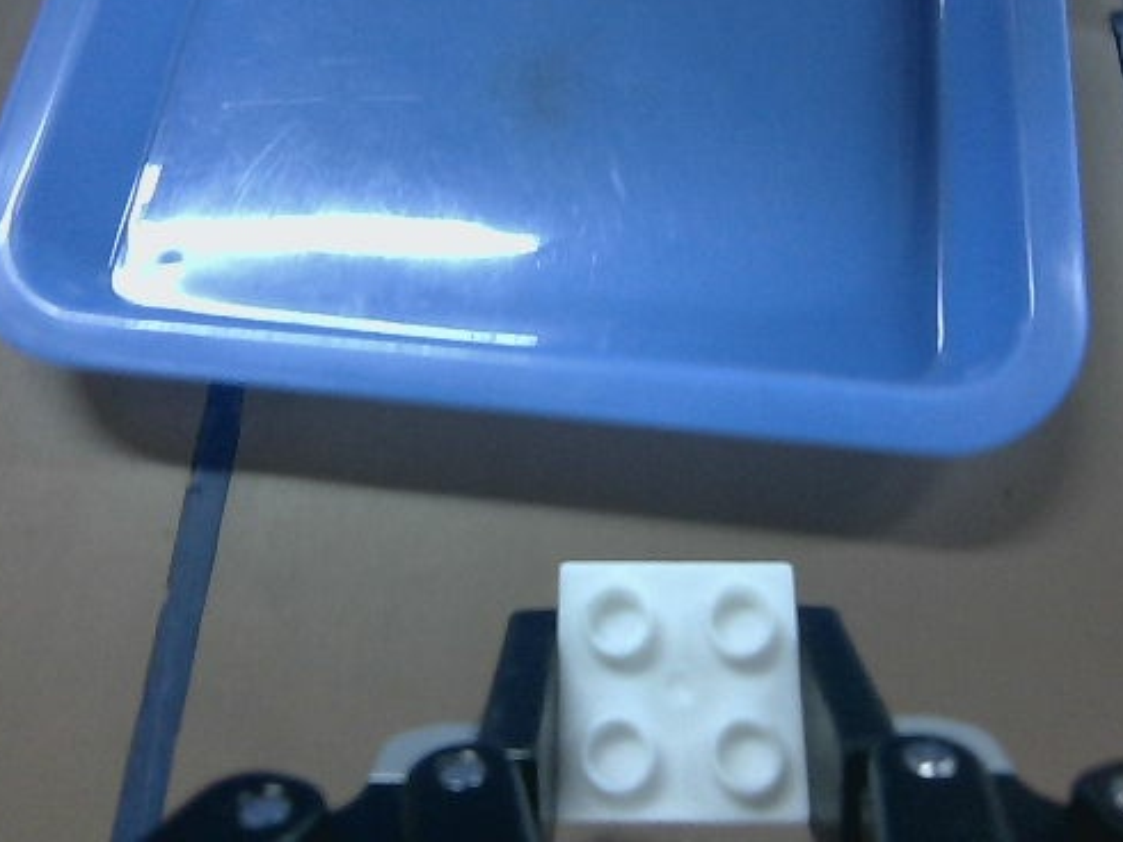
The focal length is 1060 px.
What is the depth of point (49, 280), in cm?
26.4
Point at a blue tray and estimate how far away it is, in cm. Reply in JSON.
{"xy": [691, 143], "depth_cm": 29.4}
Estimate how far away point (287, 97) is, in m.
0.30
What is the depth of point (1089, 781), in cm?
10.7
